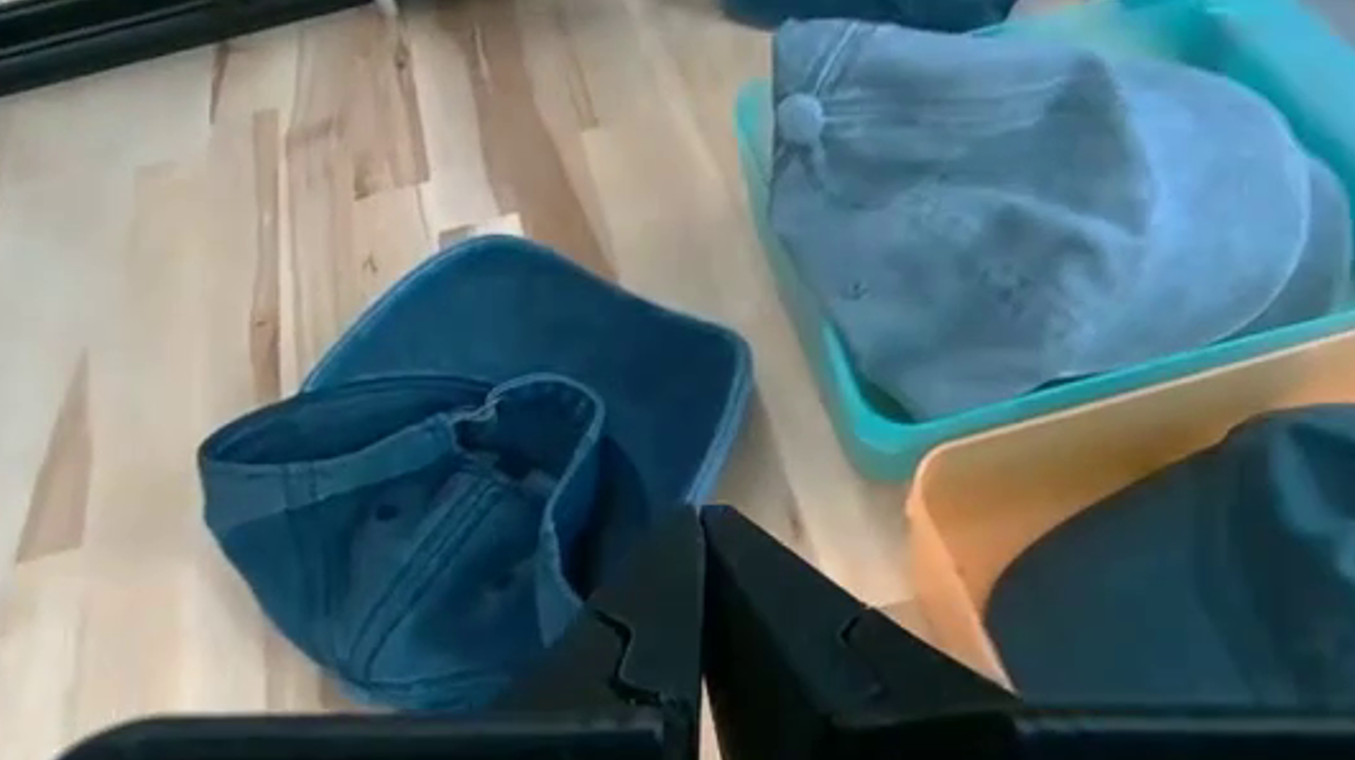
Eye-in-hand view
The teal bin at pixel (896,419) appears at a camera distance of 31.3 centimeters.
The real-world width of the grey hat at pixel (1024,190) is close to 12.0 centimeters.
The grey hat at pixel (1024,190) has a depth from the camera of 29.4 centimeters.
